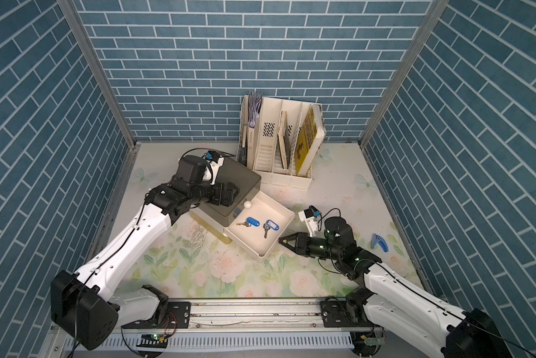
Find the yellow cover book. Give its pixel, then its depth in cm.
(310, 124), 97.4 cm
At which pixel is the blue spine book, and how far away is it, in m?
(253, 114), 0.901 m
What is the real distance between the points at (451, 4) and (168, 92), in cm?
103.7
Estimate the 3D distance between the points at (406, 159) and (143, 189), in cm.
109.4
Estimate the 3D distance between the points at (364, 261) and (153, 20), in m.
0.982
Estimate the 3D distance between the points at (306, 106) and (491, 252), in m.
0.721
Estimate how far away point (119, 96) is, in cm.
106.4
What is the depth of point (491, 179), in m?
0.641
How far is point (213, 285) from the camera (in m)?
0.814
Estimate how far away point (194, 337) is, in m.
0.718
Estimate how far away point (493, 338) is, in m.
0.420
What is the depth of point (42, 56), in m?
0.700
